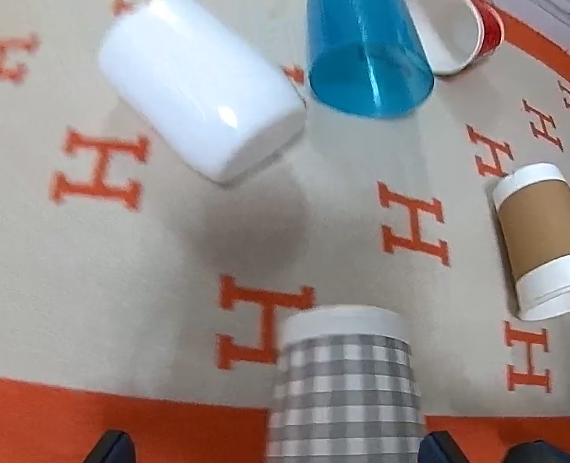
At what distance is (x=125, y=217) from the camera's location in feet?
0.634

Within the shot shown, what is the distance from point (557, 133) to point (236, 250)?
1.117 ft

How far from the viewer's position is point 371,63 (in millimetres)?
251

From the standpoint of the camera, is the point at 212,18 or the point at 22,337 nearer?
the point at 22,337

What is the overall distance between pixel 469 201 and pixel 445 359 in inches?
4.32

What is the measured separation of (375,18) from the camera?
22.4 centimetres

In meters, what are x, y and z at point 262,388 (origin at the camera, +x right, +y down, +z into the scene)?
(-0.010, 0.069, 0.179)

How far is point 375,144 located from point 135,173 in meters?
0.141

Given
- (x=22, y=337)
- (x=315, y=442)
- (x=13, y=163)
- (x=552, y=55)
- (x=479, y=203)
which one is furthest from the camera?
(x=552, y=55)

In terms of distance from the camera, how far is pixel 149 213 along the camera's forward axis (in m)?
0.197

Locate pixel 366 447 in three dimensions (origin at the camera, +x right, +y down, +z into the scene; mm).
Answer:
(27, 67, 120)

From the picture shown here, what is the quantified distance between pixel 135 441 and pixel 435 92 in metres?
0.301

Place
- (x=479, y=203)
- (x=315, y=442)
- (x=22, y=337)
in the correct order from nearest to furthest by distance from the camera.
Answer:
(x=315, y=442) < (x=22, y=337) < (x=479, y=203)

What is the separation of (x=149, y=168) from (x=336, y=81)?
12.5 cm

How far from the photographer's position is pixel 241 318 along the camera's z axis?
189 millimetres

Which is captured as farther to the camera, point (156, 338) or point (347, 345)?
point (156, 338)

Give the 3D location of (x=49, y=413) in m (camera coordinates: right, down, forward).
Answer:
(-0.101, 0.073, 0.148)

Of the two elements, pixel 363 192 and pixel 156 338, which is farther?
pixel 363 192

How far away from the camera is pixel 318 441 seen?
0.124m

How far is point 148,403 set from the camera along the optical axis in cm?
16.2

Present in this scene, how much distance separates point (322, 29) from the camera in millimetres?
233

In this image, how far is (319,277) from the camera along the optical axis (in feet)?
0.685

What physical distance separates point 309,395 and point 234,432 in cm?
5.4
